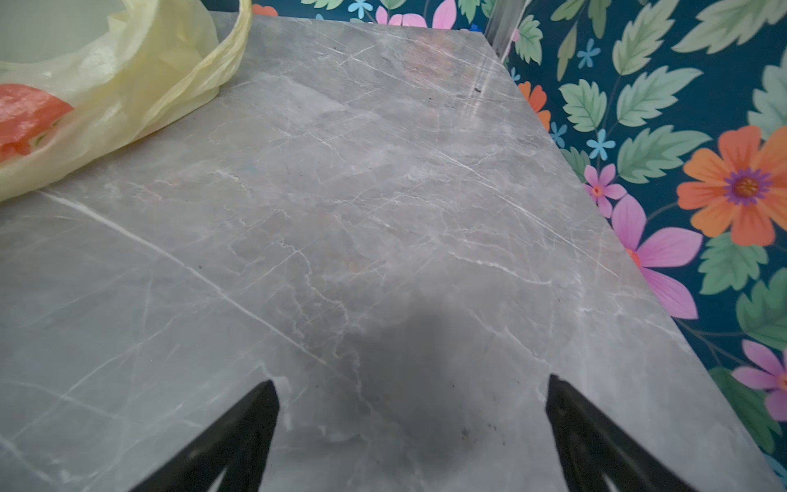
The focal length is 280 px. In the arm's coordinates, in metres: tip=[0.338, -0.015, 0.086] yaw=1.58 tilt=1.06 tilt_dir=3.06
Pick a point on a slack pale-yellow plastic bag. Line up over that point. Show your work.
Slack pale-yellow plastic bag: pixel (83, 101)
Spot straight below the gripper: (386, 413)
Error right in the picture ≈ -0.190 m
Error up in the picture ≈ 0.141 m
Picture right, in the arm's axes = (cos(yaw), sin(yaw)) = (cos(1.58), sin(1.58)) = (-0.009, 1.000)
Picture up, in the arm's axes = (-sin(yaw), cos(yaw)) = (-1.000, -0.009)
Move = error right * picture right + error up * picture up = -0.190 * (-0.009, 1.000) + 0.141 * (-1.000, -0.009) = (-0.139, -0.191) m
Goal = tip + move = (0.338, -0.015) + (-0.139, -0.191) = (0.199, -0.206) m
Distance to move = sqrt((-0.139)^2 + (-0.191)^2) = 0.236 m
Lined up before moving (within 0.02 m)? 0.236 >= 0.02, so no
